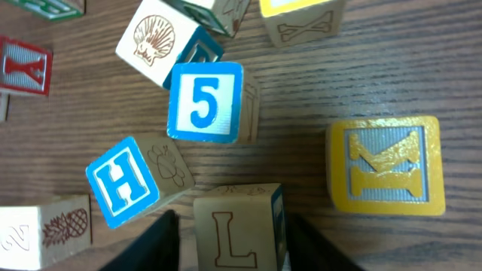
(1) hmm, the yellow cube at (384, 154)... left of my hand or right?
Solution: Easy: right.
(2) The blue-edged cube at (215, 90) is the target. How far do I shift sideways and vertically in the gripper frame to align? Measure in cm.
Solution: The gripper should go 0.9 cm to the left and 4.8 cm up.
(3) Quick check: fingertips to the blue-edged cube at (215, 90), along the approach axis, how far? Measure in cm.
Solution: Looks like 1.7 cm.
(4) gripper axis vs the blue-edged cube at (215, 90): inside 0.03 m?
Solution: Nope
